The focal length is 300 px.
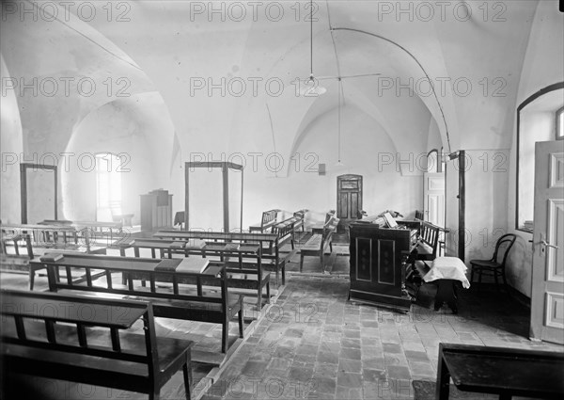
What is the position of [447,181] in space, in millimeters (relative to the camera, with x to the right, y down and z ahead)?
(3500, -397, 6227)

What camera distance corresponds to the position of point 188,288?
4.40 metres

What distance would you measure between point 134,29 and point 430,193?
965cm

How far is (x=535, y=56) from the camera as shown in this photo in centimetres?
405

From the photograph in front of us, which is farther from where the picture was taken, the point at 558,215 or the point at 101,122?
the point at 101,122

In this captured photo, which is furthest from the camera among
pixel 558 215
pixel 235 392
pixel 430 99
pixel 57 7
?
pixel 430 99

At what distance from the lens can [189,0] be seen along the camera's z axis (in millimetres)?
4340

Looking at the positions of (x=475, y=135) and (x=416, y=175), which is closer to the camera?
(x=475, y=135)

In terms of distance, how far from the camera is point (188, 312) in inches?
112

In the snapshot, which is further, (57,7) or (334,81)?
(334,81)

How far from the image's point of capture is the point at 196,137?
18.9 ft

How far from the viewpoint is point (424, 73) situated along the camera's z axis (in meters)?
5.62

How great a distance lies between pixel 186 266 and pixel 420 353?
252cm

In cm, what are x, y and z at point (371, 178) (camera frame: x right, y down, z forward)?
(368, -89, 1209)

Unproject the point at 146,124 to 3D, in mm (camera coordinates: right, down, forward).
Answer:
(-5324, -2948, 11570)

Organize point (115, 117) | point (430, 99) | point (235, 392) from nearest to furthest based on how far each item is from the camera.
point (235, 392), point (430, 99), point (115, 117)

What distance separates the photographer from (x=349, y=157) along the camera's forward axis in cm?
1219

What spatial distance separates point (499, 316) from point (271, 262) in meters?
3.55

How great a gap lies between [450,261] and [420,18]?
3.78 m

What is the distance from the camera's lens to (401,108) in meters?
9.70

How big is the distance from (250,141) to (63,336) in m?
10.5

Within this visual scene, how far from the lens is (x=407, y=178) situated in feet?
38.3

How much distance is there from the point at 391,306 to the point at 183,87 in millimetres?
5036
